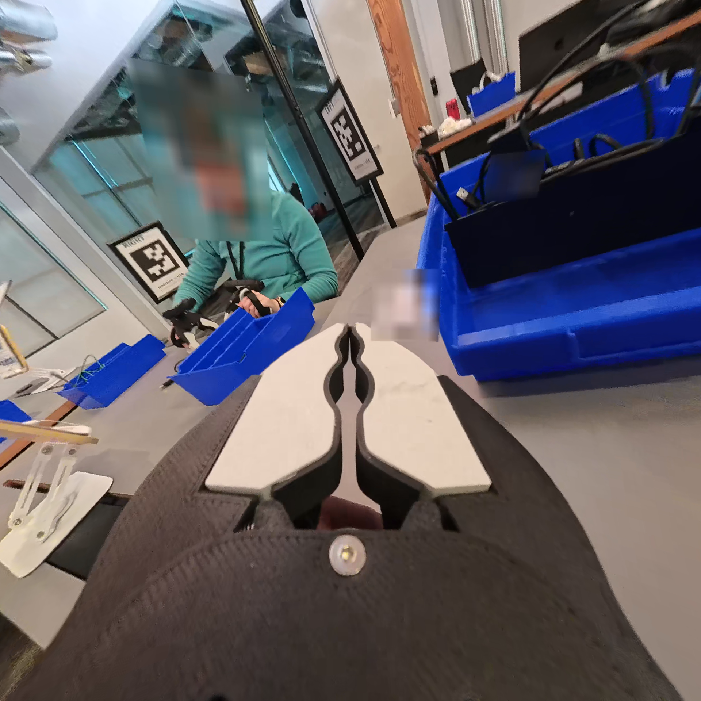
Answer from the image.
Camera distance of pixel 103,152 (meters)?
approx. 4.391 meters
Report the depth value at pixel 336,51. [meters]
approx. 3.111 meters
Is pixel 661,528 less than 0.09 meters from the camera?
no
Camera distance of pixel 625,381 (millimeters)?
approx. 174 millimeters
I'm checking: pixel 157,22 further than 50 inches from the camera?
yes
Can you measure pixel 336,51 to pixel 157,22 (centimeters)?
approx. 168.0 centimeters
